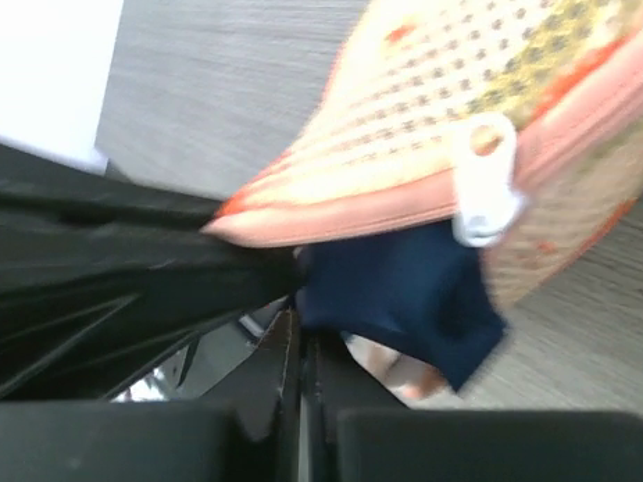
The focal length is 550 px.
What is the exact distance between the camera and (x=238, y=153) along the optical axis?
0.407 metres

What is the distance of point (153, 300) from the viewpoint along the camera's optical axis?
103mm

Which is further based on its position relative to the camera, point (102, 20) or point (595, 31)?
point (102, 20)

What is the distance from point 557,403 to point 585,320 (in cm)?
3.4

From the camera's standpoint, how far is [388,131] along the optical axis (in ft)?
0.292

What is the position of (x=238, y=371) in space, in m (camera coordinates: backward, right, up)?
(-0.100, -0.015, -0.024)

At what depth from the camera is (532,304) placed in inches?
8.57

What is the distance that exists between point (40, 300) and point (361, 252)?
0.057 meters

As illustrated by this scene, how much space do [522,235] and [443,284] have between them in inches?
0.69

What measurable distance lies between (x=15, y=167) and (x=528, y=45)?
8.3 centimetres

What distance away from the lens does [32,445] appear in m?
0.033

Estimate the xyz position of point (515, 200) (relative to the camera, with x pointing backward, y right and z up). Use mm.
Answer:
(-84, 30, 6)

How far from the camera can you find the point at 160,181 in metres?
0.511

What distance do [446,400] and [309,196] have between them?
18.2cm

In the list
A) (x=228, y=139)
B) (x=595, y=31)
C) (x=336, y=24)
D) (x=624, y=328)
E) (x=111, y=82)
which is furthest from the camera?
(x=111, y=82)

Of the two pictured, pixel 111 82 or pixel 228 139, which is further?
pixel 111 82

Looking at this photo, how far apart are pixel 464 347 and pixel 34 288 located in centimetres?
7.4

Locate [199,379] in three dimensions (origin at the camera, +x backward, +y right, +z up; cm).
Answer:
(-41.7, -9.5, -10.8)

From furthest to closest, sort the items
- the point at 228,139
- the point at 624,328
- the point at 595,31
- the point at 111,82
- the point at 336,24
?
the point at 111,82 → the point at 228,139 → the point at 336,24 → the point at 624,328 → the point at 595,31

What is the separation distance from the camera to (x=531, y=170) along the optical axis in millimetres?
83

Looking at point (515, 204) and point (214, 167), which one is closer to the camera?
point (515, 204)

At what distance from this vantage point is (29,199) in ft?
0.282

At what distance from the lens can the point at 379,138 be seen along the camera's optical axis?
8.9 centimetres
